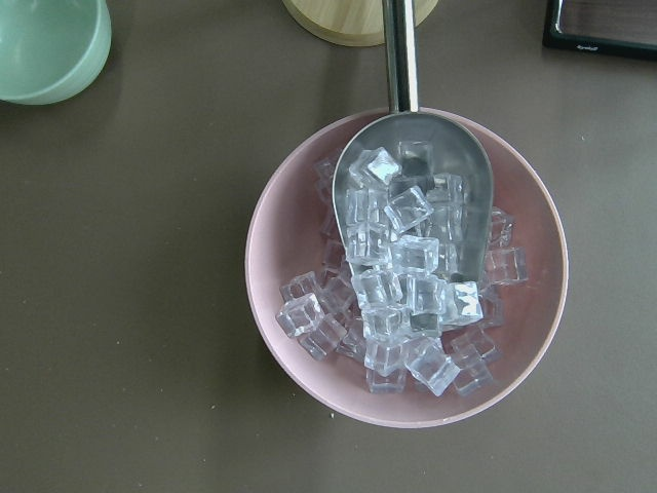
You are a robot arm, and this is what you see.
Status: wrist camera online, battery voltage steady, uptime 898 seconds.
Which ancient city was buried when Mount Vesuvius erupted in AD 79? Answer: Pompeii
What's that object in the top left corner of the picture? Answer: A pale green bowl
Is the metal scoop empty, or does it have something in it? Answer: It's loaded with clear cubes
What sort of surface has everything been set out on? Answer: A plain grey-brown tabletop
Of the point at x=393, y=19 and the point at x=425, y=440, which is a longer way from the camera? Answer: point at x=425, y=440
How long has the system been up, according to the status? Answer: 898 seconds
